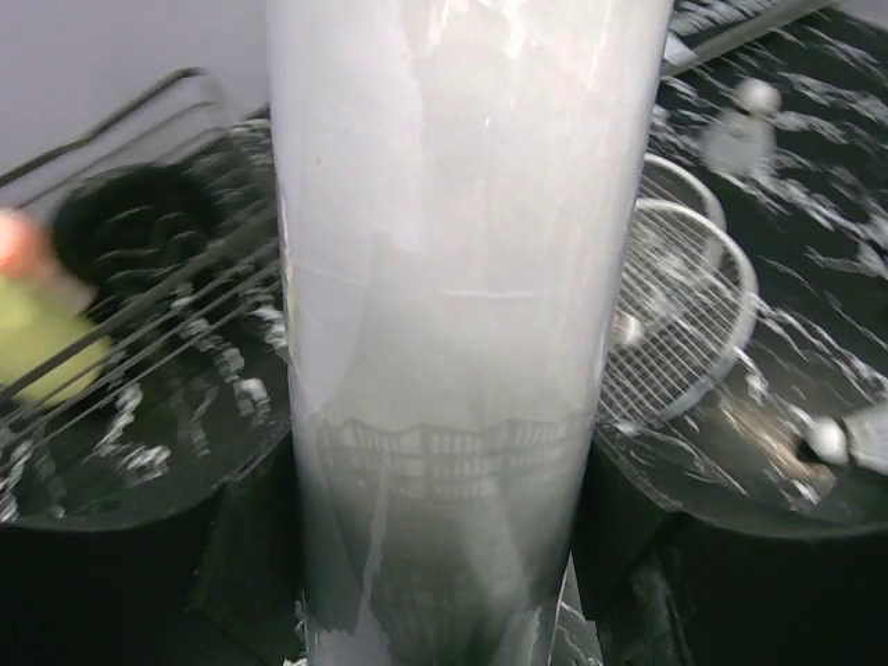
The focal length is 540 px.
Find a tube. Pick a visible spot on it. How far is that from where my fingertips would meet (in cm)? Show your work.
Where the fingertips would meet: pixel (439, 408), depth ≈ 14.9 cm
Tube: pixel (461, 139), depth ≈ 6.8 cm
Forward = object depth - fingertip depth = 6.8 - 14.9 = -8.1 cm
Right of the fingertips ≈ 0.4 cm
Down from the fingertips ≈ -4.4 cm
Distance = sqrt(forward^2 + right^2 + down^2) = sqrt((-8.1)^2 + 0.4^2 + (-4.4)^2) = 9.2 cm
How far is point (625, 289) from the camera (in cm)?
48.3
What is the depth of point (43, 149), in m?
0.556
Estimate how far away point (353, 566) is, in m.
0.097
